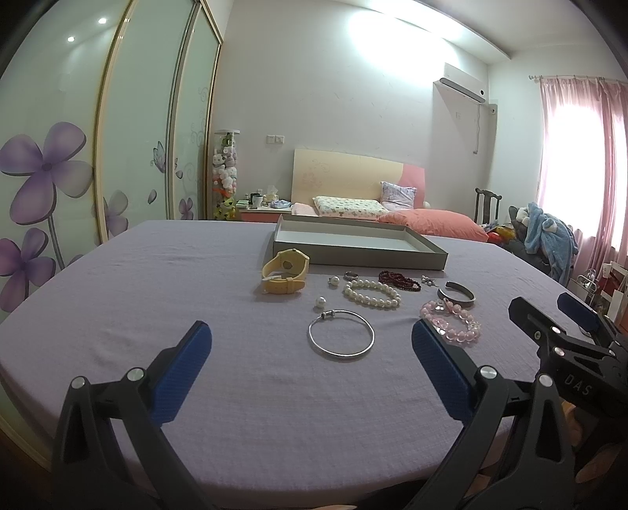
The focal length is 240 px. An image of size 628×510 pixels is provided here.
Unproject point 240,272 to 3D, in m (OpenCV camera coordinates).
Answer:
(-0.109, 0.024, 0.349)

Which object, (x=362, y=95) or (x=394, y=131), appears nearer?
(x=362, y=95)

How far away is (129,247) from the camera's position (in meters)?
0.386

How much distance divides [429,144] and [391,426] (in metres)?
2.958

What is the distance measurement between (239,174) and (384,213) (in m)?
1.452

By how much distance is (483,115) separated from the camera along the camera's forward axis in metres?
2.263

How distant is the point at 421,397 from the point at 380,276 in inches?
8.86

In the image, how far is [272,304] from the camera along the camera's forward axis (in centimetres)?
28.1

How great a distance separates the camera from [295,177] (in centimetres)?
228.7

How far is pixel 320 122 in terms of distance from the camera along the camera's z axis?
2.166m

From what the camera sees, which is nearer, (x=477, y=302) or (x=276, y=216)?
(x=477, y=302)

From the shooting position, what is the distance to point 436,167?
247.9cm

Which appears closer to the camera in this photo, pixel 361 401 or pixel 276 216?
pixel 361 401

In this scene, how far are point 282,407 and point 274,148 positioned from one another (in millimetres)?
2396

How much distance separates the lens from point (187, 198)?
1.774 meters

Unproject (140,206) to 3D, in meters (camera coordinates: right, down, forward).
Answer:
(-0.955, -0.275, 1.063)

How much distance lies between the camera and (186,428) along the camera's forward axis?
4.63 inches

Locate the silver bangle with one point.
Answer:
[340,334]
